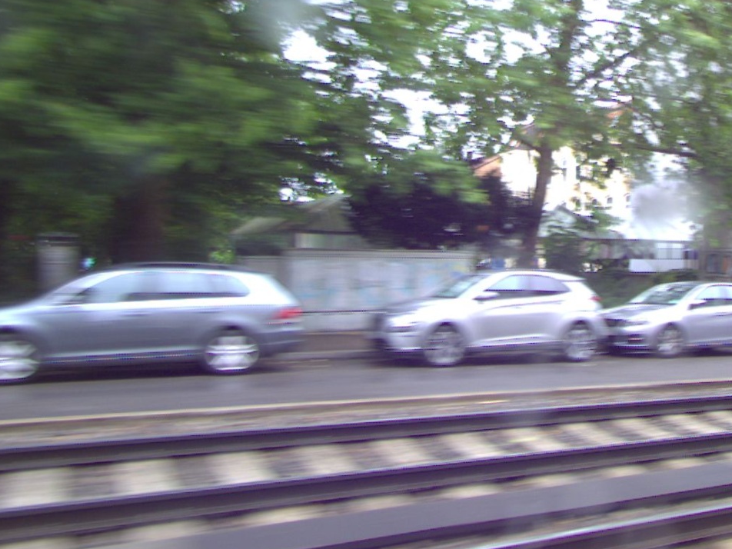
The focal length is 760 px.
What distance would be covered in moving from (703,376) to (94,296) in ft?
25.5

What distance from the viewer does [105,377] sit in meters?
10.4

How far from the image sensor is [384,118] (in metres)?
13.0

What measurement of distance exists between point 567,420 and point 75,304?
6397mm

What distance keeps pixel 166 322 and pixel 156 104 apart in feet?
9.99

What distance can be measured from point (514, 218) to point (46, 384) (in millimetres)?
13770

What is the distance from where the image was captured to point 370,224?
68.0ft

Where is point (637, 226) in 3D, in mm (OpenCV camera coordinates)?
(10342, -1784, 27692)

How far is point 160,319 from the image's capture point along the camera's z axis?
10.6 meters

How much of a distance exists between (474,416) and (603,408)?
1465 millimetres

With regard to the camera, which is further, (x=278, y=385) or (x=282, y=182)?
(x=282, y=182)

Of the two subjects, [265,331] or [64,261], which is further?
[64,261]

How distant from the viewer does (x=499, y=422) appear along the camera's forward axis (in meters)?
7.05

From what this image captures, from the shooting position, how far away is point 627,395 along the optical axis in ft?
25.4

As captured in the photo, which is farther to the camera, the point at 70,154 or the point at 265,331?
the point at 70,154

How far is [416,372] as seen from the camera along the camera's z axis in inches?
462

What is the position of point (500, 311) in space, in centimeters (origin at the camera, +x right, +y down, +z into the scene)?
(220, 59, 1226)

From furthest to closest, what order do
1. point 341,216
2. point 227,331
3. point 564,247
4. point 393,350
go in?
point 564,247
point 341,216
point 393,350
point 227,331

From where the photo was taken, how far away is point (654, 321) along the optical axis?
13540 millimetres

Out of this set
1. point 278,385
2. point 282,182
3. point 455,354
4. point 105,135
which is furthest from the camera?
point 282,182

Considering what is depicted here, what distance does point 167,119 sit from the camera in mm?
11329

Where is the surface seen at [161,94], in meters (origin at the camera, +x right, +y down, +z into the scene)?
(-2.72, -2.36, 11.18)

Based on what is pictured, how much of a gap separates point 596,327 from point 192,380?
6.73m
